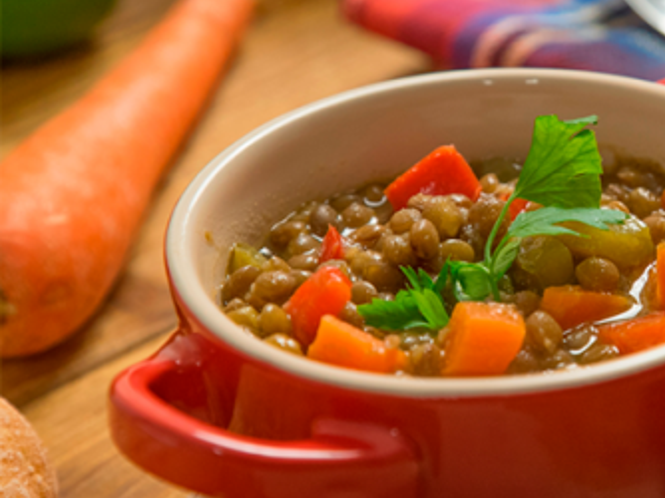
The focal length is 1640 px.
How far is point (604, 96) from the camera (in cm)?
31.4
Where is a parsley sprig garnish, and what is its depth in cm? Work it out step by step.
Pixel: (540, 184)
Opposite edges: (383, 329), (598, 148)
Size in pixels = sqrt((598 - 383)^2 + (329 - 148)^2) = 281 px
True size ≈ 4.9 cm
Depth = focal length * true size / size in pixels = 1640 * 4.9 / 281 = 28.6 cm
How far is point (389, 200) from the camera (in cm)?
32.0
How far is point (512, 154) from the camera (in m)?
0.327
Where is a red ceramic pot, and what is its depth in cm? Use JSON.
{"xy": [498, 441], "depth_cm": 23.9}
